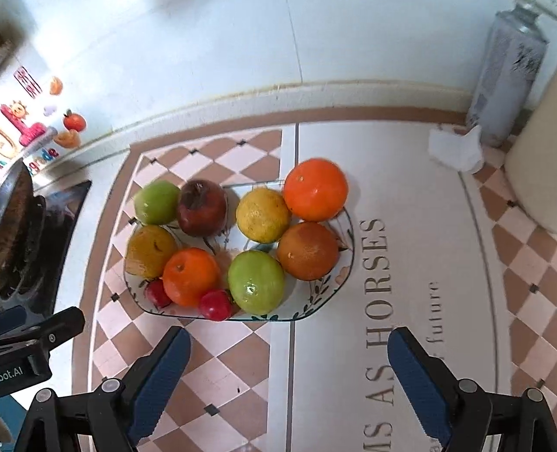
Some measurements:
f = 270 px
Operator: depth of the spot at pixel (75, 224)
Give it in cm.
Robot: Approximately 41.5 cm.
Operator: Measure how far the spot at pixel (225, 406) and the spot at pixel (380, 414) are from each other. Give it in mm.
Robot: Approximately 159 mm.
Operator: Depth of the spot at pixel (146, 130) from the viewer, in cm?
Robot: Depth: 44.1 cm.
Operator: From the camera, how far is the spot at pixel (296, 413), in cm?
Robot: The spot at pixel (296, 413) sits about 21.3 cm away.
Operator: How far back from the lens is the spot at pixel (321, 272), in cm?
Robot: Looks like 23.8 cm.
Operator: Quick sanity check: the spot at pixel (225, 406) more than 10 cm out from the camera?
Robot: Yes.
